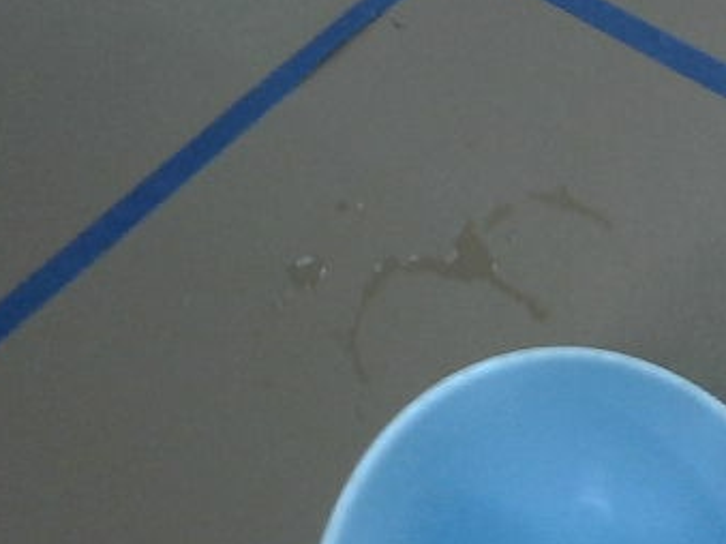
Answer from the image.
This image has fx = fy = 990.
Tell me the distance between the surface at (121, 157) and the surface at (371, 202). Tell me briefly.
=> Close to 0.074 m.
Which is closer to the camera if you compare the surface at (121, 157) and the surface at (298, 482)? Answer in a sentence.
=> The surface at (298, 482) is nearer the lens.
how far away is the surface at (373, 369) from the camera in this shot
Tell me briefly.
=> Around 0.236 m.
